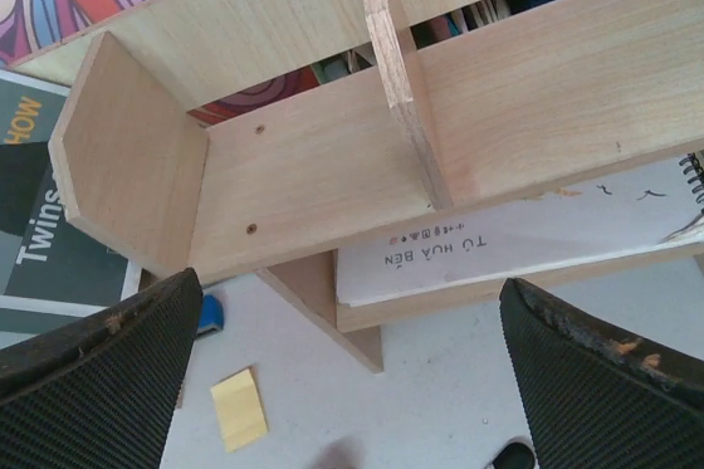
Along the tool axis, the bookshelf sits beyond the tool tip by 0.17 m.
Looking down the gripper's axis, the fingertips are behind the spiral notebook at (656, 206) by 0.16 m.
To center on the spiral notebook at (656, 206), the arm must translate right.
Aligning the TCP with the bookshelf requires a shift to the right.
